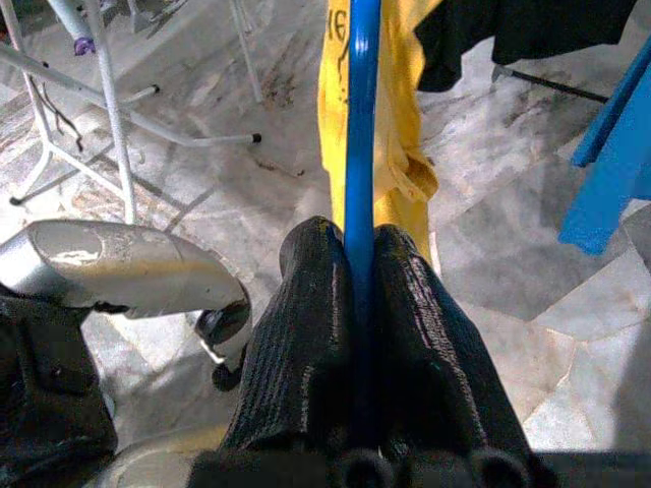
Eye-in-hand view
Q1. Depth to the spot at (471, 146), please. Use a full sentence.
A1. Seen from the camera, the spot at (471, 146) lies at a depth of 43.9 in.

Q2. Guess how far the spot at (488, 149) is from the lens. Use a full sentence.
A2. The picture puts the spot at (488, 149) at a depth of 43.3 in.

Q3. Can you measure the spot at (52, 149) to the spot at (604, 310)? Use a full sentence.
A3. A string stretched from the spot at (52, 149) to the spot at (604, 310) would measure 56.9 in.

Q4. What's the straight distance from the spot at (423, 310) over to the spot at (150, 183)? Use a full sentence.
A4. The actual distance between the spot at (423, 310) and the spot at (150, 183) is close to 48.5 in.

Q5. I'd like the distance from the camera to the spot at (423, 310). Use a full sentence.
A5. Seen from the camera, the spot at (423, 310) lies at a depth of 2.5 in.

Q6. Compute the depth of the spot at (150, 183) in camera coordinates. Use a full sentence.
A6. The range from the camera to the spot at (150, 183) is 46.0 in.

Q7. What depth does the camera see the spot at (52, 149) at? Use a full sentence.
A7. The distance from the camera to the spot at (52, 149) is 44.8 in.

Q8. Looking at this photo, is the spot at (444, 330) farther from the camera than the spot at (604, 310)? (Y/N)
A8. N

